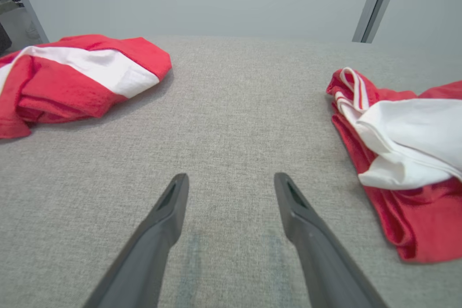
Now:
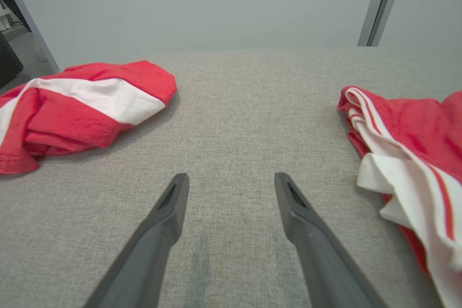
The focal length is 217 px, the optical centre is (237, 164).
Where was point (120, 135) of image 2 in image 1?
[113, 107]
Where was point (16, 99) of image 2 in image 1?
[10, 65]
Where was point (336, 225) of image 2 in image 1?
[313, 196]
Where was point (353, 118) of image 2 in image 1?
[339, 100]
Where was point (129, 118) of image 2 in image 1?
[123, 89]
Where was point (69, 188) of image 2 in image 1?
[61, 153]
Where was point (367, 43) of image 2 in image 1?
[362, 40]
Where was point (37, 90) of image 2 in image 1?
[32, 57]
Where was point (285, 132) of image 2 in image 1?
[274, 113]
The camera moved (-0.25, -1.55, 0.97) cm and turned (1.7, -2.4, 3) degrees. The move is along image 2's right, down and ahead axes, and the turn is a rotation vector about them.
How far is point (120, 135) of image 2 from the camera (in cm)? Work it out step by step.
Match in image 1: (113, 107)
Lens distortion: small
Corrected for the turn = (113, 107) rotated by (-1.7, 2.4, -3) degrees = (123, 121)
Parallax in y = 121 − 135 = -14 px
Pixels from centre = 121 − 164 = -43 px
Depth = (focal length × move down − pixels from centre × move ahead) ÷ parallax = (217 × (-1.55) − (-43) × 0.97) ÷ (-14) = (-336.35 − (-41.71)) ÷ (-14) = -294.64 ÷ (-14) = 21.0 cm
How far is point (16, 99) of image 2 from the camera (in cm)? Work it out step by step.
Match in image 1: (10, 65)
Lens distortion: too large to triangulate
Estimated depth ≈ 19.0 cm
